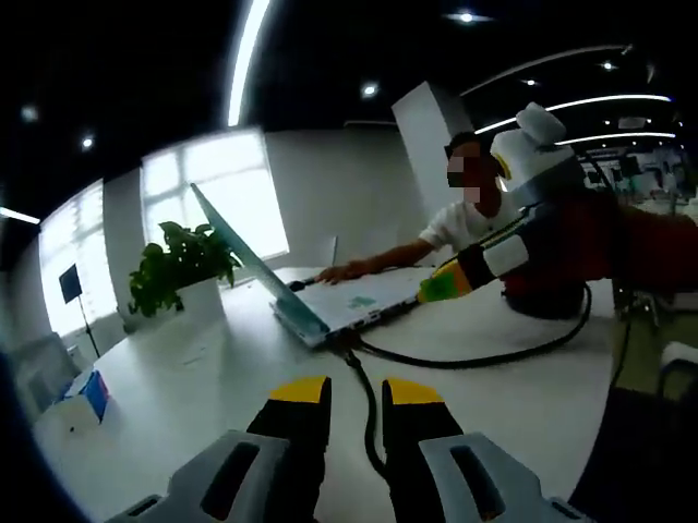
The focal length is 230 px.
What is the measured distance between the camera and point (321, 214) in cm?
286.9

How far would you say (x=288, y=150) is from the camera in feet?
8.588

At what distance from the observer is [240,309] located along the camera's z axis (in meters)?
0.703

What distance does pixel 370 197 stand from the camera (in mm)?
3129

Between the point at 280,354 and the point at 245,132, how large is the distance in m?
3.114

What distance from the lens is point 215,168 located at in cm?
223.0

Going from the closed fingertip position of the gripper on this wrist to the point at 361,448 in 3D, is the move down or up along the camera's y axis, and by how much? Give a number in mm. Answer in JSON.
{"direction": "down", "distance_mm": 64}

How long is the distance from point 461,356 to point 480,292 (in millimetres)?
180

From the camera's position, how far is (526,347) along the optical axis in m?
0.166

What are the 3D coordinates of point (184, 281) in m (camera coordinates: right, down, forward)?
(-0.555, 0.021, 0.606)

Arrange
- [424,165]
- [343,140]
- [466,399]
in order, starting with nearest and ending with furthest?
[466,399], [424,165], [343,140]

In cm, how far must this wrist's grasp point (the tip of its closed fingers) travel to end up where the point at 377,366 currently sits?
10.8

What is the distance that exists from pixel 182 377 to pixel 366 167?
334.1cm

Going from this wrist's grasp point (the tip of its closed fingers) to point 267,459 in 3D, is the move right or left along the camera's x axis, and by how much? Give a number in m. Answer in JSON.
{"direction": "left", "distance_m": 0.021}

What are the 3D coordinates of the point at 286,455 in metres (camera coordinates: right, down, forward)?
(-0.019, 0.050, 0.048)

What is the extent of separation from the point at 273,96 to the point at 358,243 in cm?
231.9

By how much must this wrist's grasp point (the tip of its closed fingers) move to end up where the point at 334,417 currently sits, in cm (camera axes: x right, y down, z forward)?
(-1.4, 6.2, 3.3)

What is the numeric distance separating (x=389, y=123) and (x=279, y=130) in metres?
1.697

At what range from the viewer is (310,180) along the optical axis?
9.106ft

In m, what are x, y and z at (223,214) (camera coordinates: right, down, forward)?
(-1.555, -0.720, 2.338)

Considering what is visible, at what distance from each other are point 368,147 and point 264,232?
1.955 metres

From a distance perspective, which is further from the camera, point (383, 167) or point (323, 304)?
point (383, 167)

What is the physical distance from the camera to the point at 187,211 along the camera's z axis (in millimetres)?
2119

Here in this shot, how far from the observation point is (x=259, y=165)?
8.126 feet

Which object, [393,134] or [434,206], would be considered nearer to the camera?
[434,206]

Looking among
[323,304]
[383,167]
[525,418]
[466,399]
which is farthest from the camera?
[383,167]

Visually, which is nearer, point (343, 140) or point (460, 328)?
point (460, 328)
